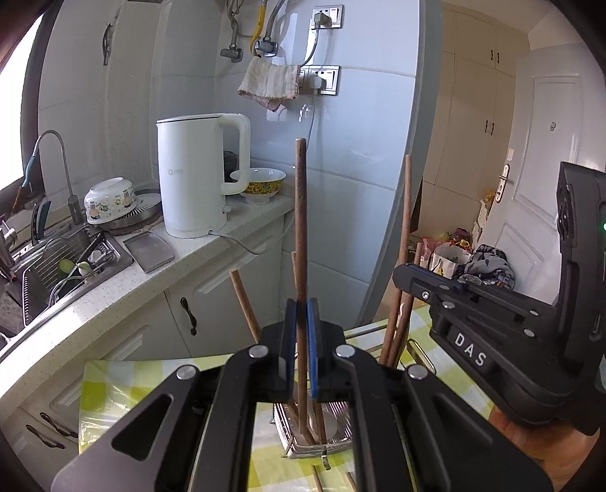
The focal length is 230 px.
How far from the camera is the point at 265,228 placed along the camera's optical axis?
67.2 cm

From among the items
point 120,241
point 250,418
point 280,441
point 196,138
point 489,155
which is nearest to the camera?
point 250,418

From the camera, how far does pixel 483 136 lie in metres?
1.511

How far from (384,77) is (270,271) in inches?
27.32

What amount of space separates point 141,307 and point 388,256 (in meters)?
0.813

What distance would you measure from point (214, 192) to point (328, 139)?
33.4 cm

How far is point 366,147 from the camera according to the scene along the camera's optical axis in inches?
21.31

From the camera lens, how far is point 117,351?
0.316 m

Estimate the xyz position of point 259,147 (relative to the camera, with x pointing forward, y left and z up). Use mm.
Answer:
(686, 134, 325)

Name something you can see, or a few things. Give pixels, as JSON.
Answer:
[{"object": "dark chopstick", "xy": [301, 242]}, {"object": "wire holder", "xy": [322, 435]}, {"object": "checked worktop", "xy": [114, 382]}]

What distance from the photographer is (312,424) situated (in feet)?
0.651

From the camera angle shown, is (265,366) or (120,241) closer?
(265,366)

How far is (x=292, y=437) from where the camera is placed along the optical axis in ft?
0.695

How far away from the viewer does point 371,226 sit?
0.631 meters

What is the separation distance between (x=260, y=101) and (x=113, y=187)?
430 millimetres

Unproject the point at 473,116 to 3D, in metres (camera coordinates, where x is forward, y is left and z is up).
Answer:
(1.478, -1.613, 1.248)

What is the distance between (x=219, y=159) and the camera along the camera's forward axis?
0.437m

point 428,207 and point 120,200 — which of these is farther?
point 428,207
